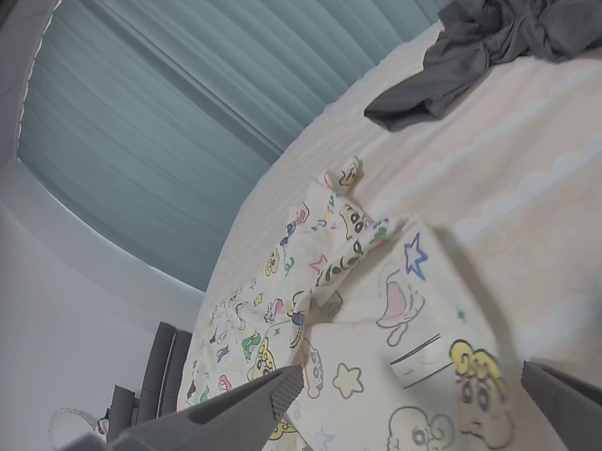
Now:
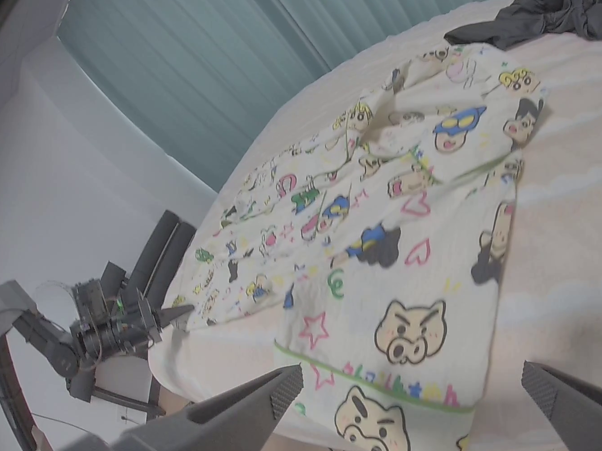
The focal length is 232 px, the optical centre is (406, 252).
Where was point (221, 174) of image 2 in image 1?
[202, 273]
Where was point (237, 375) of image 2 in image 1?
out of view
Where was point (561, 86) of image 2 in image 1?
[555, 189]
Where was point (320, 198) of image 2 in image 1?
hidden
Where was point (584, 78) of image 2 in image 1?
[588, 157]
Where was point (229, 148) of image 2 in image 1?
[204, 247]
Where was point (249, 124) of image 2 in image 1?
[217, 220]
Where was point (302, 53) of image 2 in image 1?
[249, 140]
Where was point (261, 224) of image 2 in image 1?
hidden
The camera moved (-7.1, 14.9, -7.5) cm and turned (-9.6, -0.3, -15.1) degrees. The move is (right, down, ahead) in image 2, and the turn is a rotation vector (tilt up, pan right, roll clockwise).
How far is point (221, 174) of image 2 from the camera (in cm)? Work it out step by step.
In image 1: (202, 273)
Lens distortion: too large to triangulate
Depth by eye ≈ 179.3 cm
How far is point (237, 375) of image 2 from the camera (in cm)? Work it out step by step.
In image 1: out of view, so can't triangulate
Depth by eye ≈ 19.1 cm
